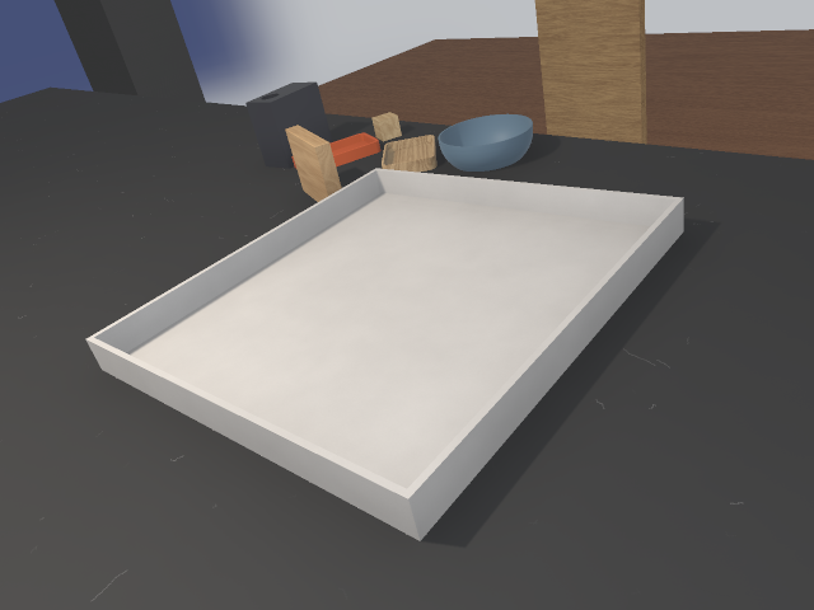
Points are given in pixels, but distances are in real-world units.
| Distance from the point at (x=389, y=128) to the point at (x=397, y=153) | 2.4 inches |
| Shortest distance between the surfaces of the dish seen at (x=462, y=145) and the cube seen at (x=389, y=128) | 4.2 inches |
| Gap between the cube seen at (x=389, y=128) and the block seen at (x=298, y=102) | 1.9 inches |
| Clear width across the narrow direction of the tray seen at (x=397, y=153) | 1.8 inches |
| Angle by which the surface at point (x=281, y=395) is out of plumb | 90 degrees |
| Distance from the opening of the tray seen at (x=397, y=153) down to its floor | 0.4 inches |
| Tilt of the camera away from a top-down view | 60 degrees |
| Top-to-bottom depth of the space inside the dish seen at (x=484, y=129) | 1.0 inches |
